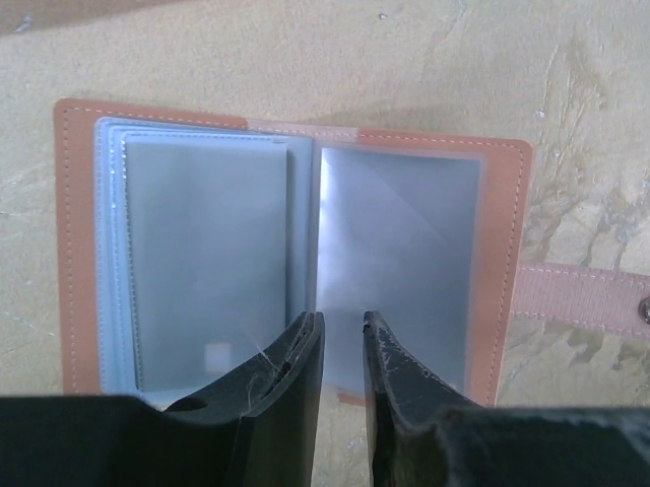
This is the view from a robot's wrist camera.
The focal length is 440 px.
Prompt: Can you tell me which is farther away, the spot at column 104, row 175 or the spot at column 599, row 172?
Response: spot at column 599, row 172

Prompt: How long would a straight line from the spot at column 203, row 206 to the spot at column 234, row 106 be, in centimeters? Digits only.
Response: 3.8

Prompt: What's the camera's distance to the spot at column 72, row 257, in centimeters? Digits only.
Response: 15.7

